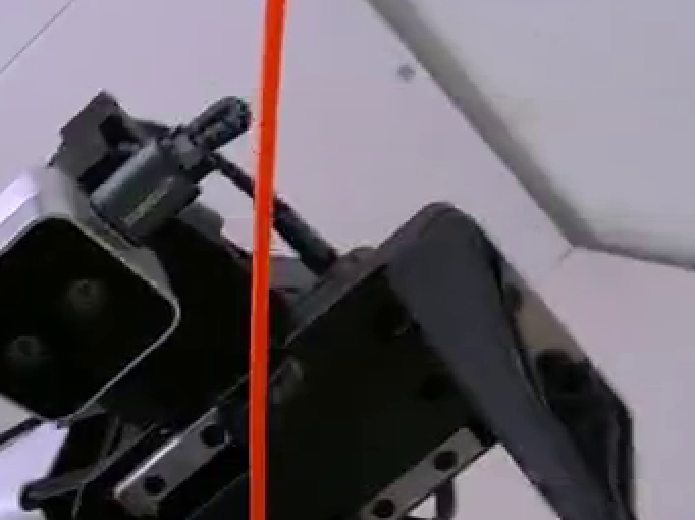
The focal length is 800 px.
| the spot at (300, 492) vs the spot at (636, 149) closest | spot at (300, 492) |
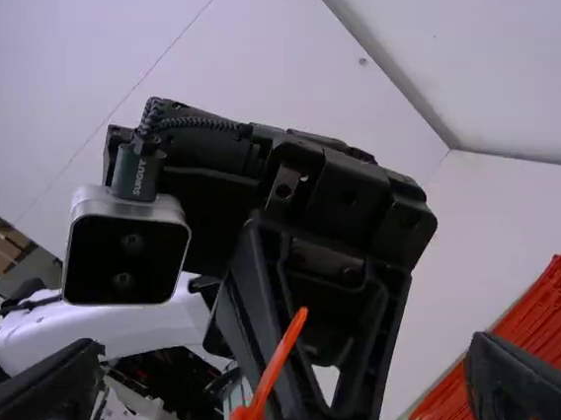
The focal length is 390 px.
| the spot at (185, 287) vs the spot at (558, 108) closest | spot at (185, 287) |
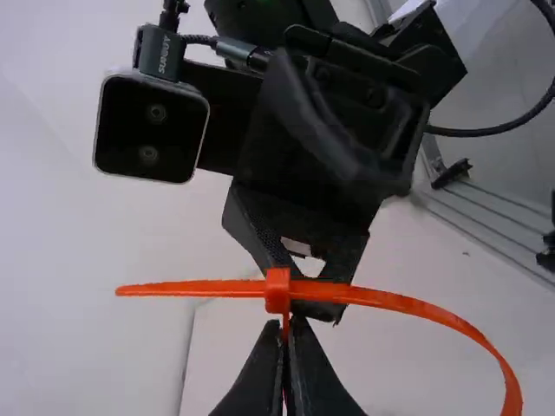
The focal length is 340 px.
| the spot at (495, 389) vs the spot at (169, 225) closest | spot at (495, 389) |
